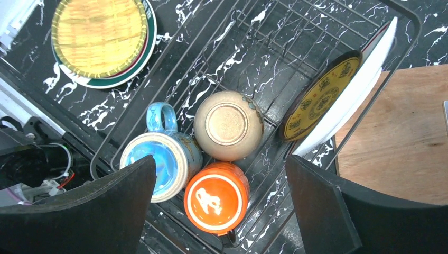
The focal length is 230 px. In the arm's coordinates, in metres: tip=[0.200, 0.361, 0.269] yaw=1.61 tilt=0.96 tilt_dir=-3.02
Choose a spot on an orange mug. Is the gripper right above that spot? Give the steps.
Orange mug: pixel (216, 191)
Where the gripper would land: (236, 153)
Offset right in the image ~ -0.025 m
Offset up in the image ~ -0.047 m
Image right, in the arm's axes = (cos(yaw), sin(yaw)) = (cos(1.61), sin(1.61)) = (-0.039, 0.999)
Image up, in the arm's axes = (-sin(yaw), cos(yaw)) = (-0.999, -0.039)
Move = offset right * image right + offset up * image up = -0.025 * (-0.039, 0.999) + (-0.047) * (-0.999, -0.039) = (0.048, -0.023) m
New position = tip + move = (0.200, 0.361) + (0.048, -0.023) = (0.248, 0.338) m
Length of the move = sqrt(0.048**2 + (-0.023)**2) = 0.053 m
Lined up (within 0.02 m)? 0.053 >= 0.02, so no
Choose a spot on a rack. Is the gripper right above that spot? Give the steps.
Rack: pixel (251, 55)
Where the gripper would land: (236, 153)
Offset right in the image ~ 0.024 m
Offset up in the image ~ 0.170 m
Image right, in the arm's axes = (cos(yaw), sin(yaw)) = (cos(1.61), sin(1.61)) = (-0.039, 0.999)
Image up, in the arm's axes = (-sin(yaw), cos(yaw)) = (-0.999, -0.039)
Move = offset right * image right + offset up * image up = 0.024 * (-0.039, 0.999) + 0.170 * (-0.999, -0.039) = (-0.171, 0.017) m
New position = tip + move = (0.200, 0.361) + (-0.171, 0.017) = (0.029, 0.378) m
Length of the move = sqrt((-0.171)**2 + 0.017**2) = 0.172 m
Lined up (within 0.02 m)? 0.172 >= 0.02, so no
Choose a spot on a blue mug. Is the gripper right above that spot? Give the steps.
Blue mug: pixel (173, 148)
Where the gripper would land: (236, 153)
Offset right in the image ~ -0.071 m
Offset up in the image ~ 0.008 m
Image right, in the arm's axes = (cos(yaw), sin(yaw)) = (cos(1.61), sin(1.61)) = (-0.039, 0.999)
Image up, in the arm's axes = (-sin(yaw), cos(yaw)) = (-0.999, -0.039)
Move = offset right * image right + offset up * image up = -0.071 * (-0.039, 0.999) + 0.008 * (-0.999, -0.039) = (-0.005, -0.071) m
New position = tip + move = (0.200, 0.361) + (-0.005, -0.071) = (0.195, 0.290) m
Length of the move = sqrt((-0.005)**2 + (-0.071)**2) = 0.071 m
Lined up (within 0.02 m)? 0.071 >= 0.02, so no
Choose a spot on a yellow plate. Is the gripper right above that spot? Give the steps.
Yellow plate: pixel (318, 97)
Where the gripper would land: (236, 153)
Offset right in the image ~ 0.120 m
Offset up in the image ~ 0.081 m
Image right, in the arm's axes = (cos(yaw), sin(yaw)) = (cos(1.61), sin(1.61)) = (-0.039, 0.999)
Image up, in the arm's axes = (-sin(yaw), cos(yaw)) = (-0.999, -0.039)
Move = offset right * image right + offset up * image up = 0.120 * (-0.039, 0.999) + 0.081 * (-0.999, -0.039) = (-0.086, 0.117) m
New position = tip + move = (0.200, 0.361) + (-0.086, 0.117) = (0.114, 0.478) m
Length of the move = sqrt((-0.086)**2 + 0.117**2) = 0.145 m
Lined up (within 0.02 m)? 0.145 >= 0.02, so no
